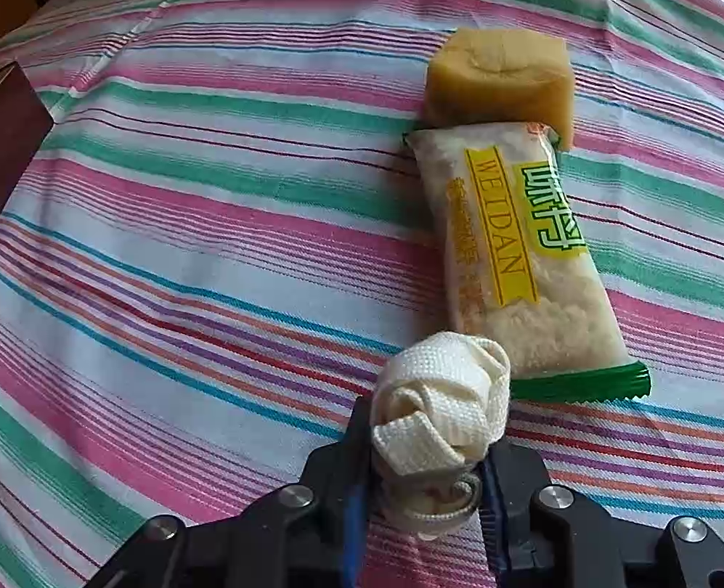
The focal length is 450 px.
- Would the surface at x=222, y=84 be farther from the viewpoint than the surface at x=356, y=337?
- yes
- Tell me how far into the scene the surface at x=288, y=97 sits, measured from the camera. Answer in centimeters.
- Depth: 20.6 cm.
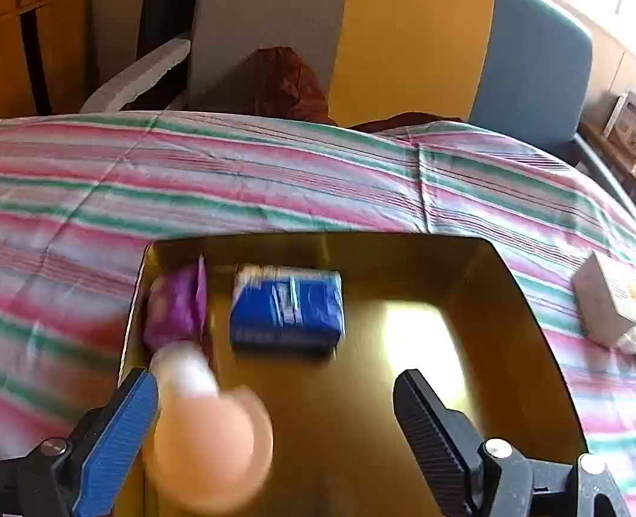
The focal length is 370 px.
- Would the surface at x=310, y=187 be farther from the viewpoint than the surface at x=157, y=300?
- yes
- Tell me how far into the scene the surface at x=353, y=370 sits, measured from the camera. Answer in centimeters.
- Depth: 25.4 cm.
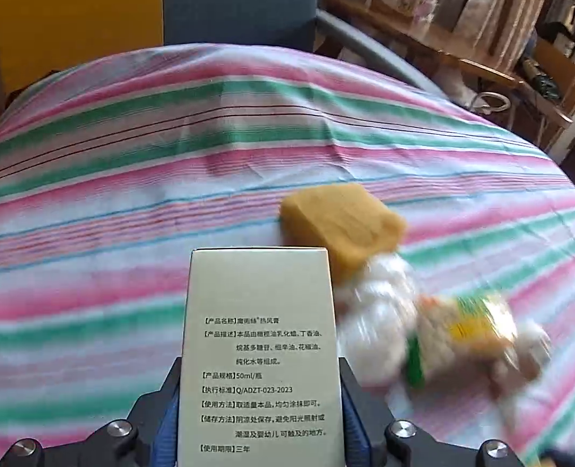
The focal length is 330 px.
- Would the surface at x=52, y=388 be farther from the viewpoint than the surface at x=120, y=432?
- yes
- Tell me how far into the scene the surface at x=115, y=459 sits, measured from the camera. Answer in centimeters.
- Depth: 5.4 cm.
